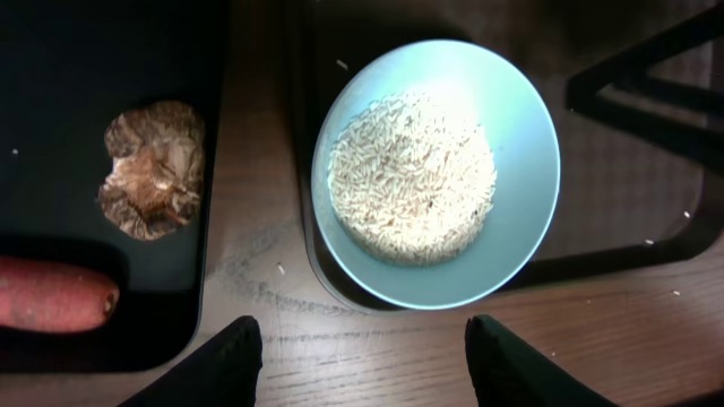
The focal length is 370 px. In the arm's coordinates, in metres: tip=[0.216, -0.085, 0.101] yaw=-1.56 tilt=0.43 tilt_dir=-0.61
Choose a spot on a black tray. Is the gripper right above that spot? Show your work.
Black tray: at (102, 57)
Spot straight below the gripper: (311, 244)
Gap right in the picture ~ -0.096 m
Gap up in the picture ~ 0.091 m
Picture right, in the arm's axes = (cos(yaw), sin(yaw)) = (cos(-1.56), sin(-1.56)) = (0.011, -1.000)
Picture up, in the arm's axes = (-sin(yaw), cos(yaw)) = (1.000, 0.011)
Move = gap right * picture right + gap up * picture up = -0.096 * (0.011, -1.000) + 0.091 * (1.000, 0.011) = (0.090, 0.097) m
Goal = tip + move = (0.216, -0.085) + (0.090, 0.097) = (0.306, 0.012) m
Length of the move = sqrt(0.090**2 + 0.097**2) = 0.132 m
Lined up (within 0.02 m)? 0.132 >= 0.02, so no
